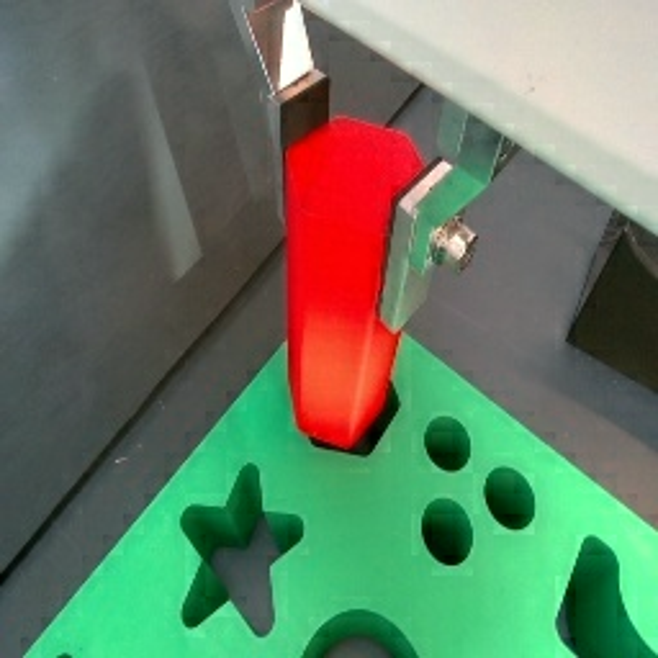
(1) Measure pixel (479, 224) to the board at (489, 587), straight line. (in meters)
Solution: 0.233 meters
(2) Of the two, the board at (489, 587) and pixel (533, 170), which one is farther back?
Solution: pixel (533, 170)
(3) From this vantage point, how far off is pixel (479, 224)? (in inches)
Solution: 13.1 inches
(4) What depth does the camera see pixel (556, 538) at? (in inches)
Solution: 6.7 inches
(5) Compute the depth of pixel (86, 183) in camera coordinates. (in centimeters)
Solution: 24.9 centimeters
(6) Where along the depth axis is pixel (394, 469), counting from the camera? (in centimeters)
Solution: 18.8 centimeters
